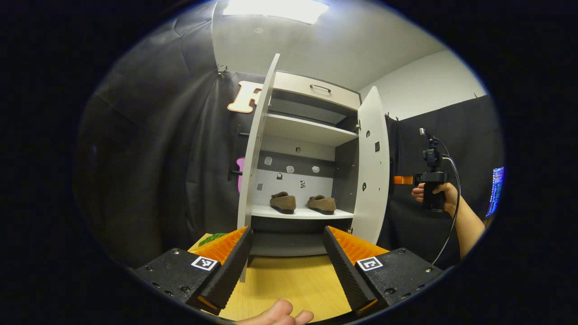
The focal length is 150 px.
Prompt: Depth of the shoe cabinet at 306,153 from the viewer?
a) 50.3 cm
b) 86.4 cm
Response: b

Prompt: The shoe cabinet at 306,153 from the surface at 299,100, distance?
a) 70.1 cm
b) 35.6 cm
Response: b

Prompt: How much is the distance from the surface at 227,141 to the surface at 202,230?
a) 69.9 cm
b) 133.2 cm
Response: a

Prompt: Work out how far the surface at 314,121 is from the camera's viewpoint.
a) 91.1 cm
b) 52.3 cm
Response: a

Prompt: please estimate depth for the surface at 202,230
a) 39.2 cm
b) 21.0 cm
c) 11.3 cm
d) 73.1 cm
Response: d

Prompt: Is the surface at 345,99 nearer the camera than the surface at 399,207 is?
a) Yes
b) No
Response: a

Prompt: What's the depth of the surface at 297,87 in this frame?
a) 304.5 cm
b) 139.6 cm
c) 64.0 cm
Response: c

